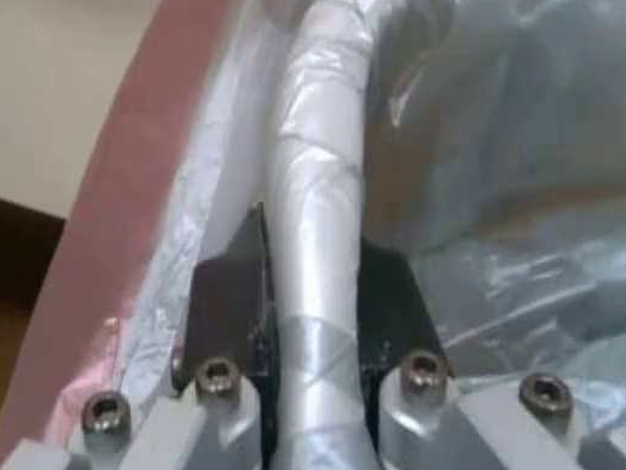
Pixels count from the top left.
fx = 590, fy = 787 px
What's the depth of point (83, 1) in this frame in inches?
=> About 12.7 inches.
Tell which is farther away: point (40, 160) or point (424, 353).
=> Point (40, 160).
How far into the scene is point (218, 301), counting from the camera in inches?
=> About 4.5 inches.
